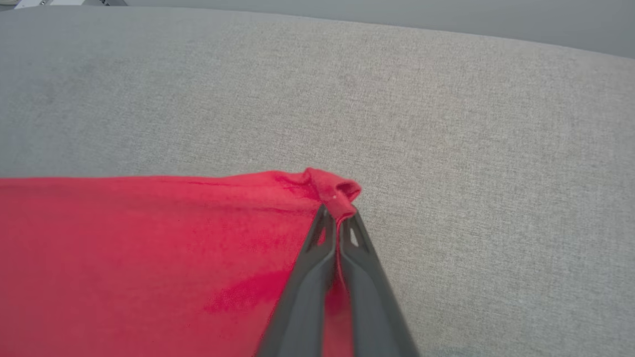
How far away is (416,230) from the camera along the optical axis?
19.5 centimetres

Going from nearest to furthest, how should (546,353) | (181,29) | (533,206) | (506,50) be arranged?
(546,353) → (533,206) → (506,50) → (181,29)

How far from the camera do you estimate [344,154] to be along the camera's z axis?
0.223m

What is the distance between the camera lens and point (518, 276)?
17.7cm

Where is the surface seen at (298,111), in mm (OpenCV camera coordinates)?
(-17, -60, 244)

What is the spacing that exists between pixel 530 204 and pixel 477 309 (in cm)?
8.6

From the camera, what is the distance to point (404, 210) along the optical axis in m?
0.201

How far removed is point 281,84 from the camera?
10.17 inches

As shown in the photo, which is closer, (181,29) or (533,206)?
(533,206)

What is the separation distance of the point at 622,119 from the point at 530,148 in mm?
89

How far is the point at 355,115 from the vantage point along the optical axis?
0.235 meters

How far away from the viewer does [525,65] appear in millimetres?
238

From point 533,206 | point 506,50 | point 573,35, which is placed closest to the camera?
point 533,206

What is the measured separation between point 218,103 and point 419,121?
181 millimetres

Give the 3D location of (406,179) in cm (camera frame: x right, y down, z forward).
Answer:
(6.9, 0.0, 20.9)

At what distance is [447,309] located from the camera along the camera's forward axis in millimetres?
177

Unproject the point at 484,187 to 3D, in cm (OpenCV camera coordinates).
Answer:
(12.5, 0.7, 19.9)

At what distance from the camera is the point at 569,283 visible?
171 mm

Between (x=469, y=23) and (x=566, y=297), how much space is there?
41.3 centimetres

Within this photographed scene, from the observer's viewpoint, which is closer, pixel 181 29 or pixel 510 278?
pixel 510 278

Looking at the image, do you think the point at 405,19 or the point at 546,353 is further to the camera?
the point at 405,19

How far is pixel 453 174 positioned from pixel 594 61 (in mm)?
189

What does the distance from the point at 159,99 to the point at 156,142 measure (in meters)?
0.049
